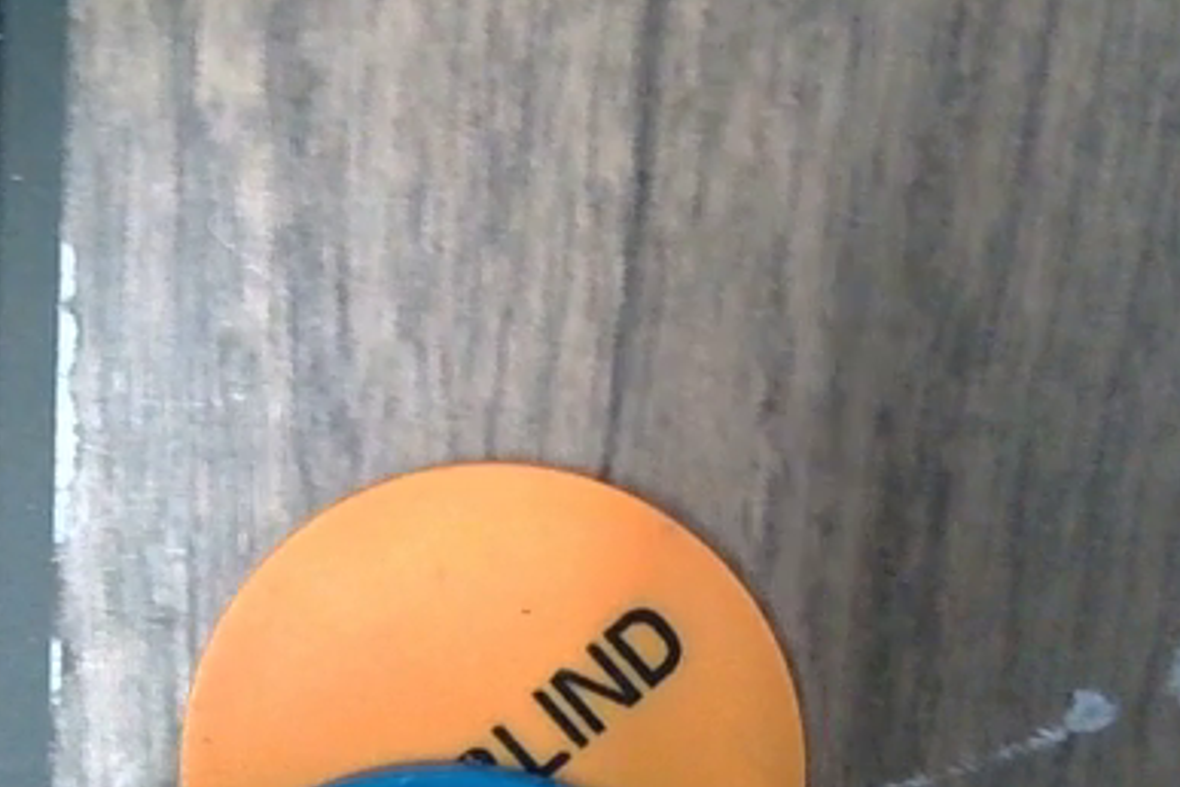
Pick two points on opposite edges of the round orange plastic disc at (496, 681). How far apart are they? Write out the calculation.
True size ≈ 4.6 cm
Edges: (211, 642), (800, 723)
Size in pixels = sqrt((800 - 211)^2 + (723 - 642)^2) = 595 px
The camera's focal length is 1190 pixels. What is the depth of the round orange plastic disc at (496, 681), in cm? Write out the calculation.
Distance = focal length * true size / size in pixels = 1190 * 4.6 / 595 = 9.2 cm
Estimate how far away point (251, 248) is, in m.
0.092
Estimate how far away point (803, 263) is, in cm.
9.1
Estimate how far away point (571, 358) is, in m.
0.093
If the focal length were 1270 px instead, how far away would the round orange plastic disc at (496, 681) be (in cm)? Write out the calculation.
Distance = focal length * true size / size in pixels = 1270 * 4.6 / 595 = 9.8 cm
